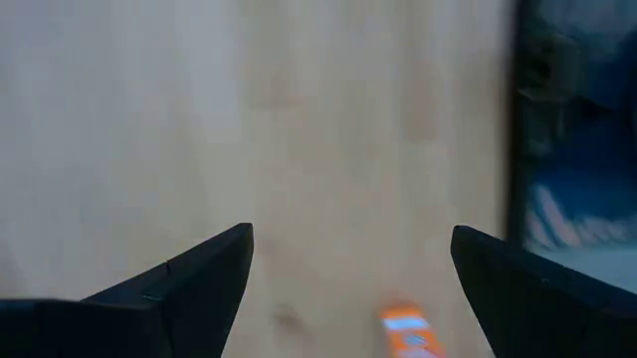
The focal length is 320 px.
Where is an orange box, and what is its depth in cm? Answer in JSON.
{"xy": [408, 333], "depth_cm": 29.2}
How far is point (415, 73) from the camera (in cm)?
28.1
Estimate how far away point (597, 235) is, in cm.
31.9
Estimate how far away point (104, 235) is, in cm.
30.2
